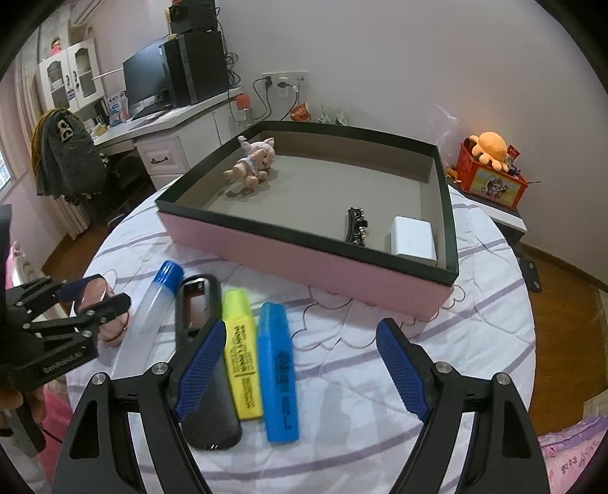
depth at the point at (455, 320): 16 cm
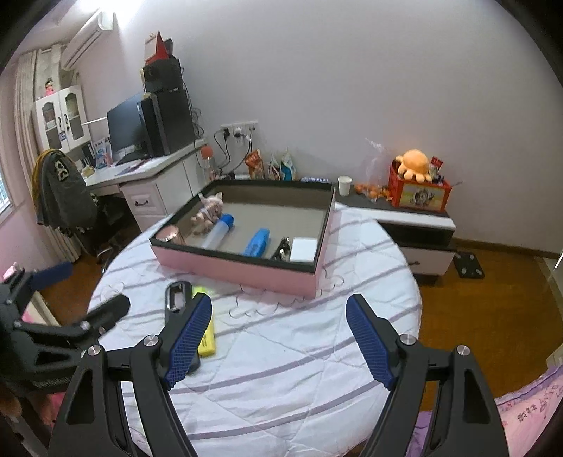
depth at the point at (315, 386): 18 cm
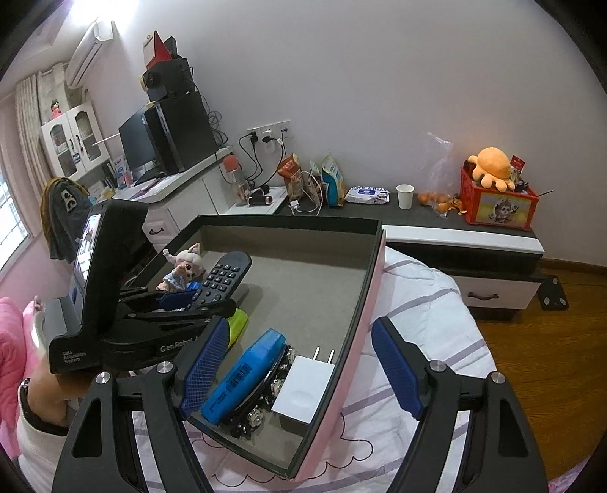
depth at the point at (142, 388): 6 cm
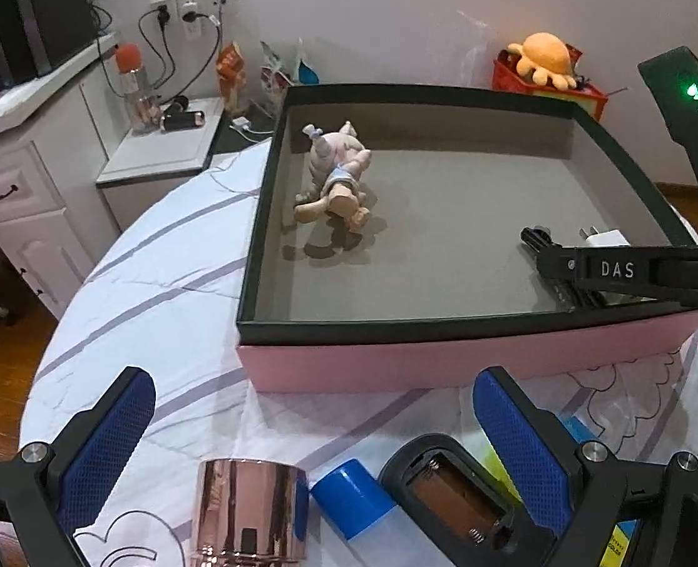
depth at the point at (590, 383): 18 cm
